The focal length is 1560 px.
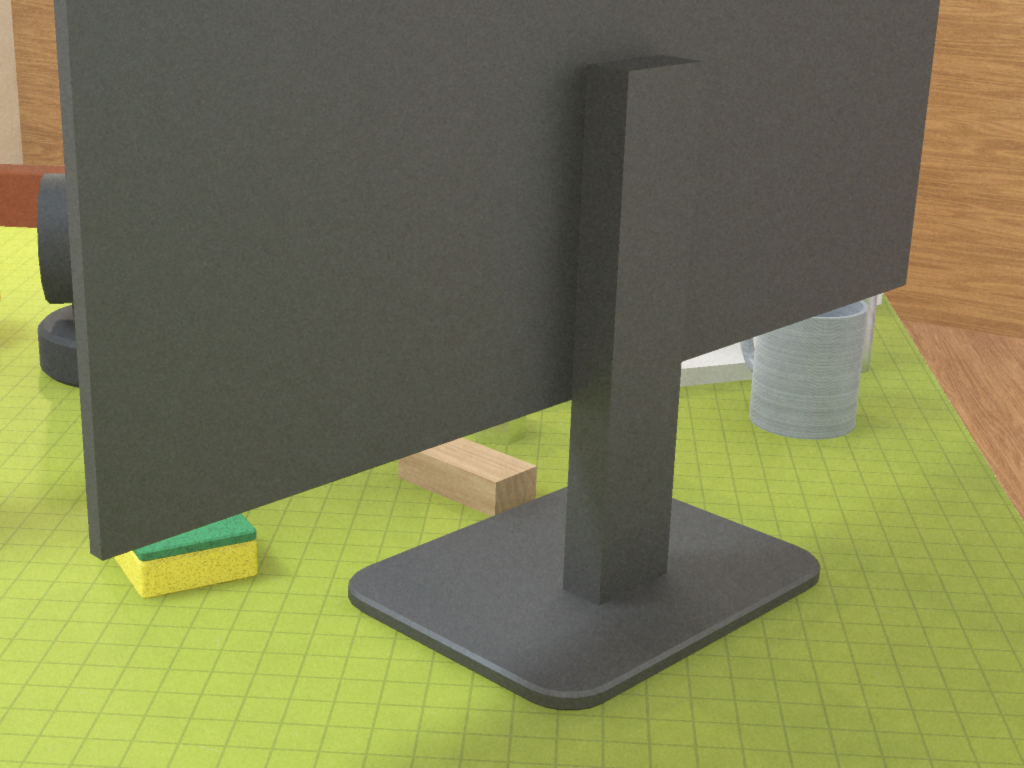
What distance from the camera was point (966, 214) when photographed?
13.825ft

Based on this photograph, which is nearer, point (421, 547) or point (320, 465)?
point (320, 465)

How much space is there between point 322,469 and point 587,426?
15.9 cm

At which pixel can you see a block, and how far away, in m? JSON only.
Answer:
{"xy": [472, 475], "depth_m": 0.921}

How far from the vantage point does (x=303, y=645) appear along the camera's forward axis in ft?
2.52

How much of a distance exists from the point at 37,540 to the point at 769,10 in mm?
491

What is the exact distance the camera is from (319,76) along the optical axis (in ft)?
2.01

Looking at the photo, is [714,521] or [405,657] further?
[714,521]

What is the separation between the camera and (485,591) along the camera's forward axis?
80.7 centimetres

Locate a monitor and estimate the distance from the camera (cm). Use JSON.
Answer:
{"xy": [473, 278], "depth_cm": 70.4}

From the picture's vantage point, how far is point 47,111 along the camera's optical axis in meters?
5.54

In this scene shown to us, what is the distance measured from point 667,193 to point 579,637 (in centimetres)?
22.0

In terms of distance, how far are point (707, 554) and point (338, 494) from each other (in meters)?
0.23

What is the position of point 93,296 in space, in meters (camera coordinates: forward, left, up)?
(0.562, 0.151, 0.032)

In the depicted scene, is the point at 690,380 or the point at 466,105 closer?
the point at 466,105

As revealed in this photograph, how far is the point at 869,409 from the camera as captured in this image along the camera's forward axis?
110.9cm

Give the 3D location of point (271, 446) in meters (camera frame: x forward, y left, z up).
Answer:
(0.643, 0.099, -0.026)

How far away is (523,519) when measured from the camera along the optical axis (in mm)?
892

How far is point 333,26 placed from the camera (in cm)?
61.0
